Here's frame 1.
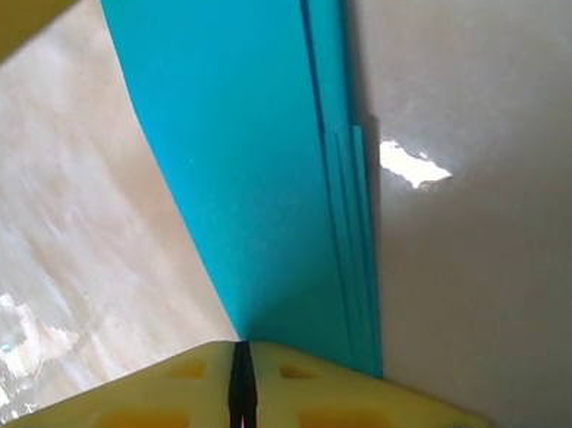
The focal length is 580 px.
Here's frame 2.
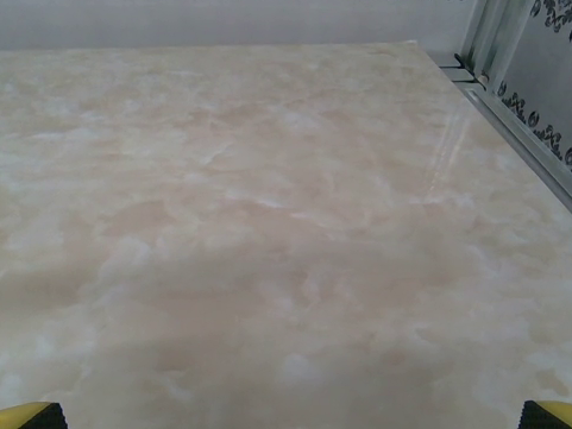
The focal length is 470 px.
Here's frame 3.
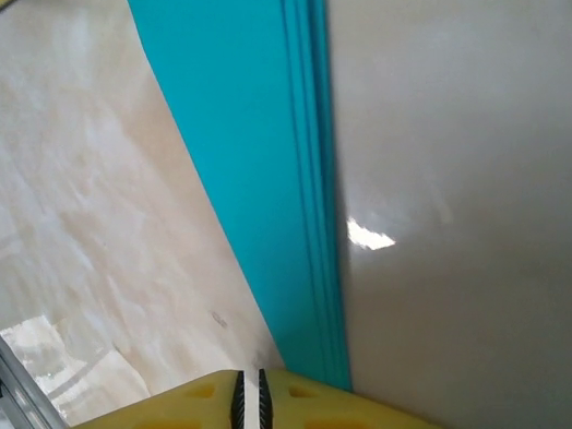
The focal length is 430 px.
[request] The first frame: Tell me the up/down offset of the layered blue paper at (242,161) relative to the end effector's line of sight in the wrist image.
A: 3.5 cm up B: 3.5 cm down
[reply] A
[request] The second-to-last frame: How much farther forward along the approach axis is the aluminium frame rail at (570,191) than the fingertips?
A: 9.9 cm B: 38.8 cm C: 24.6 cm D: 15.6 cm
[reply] C
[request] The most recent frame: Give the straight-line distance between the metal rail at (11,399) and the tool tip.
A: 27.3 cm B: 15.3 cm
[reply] A
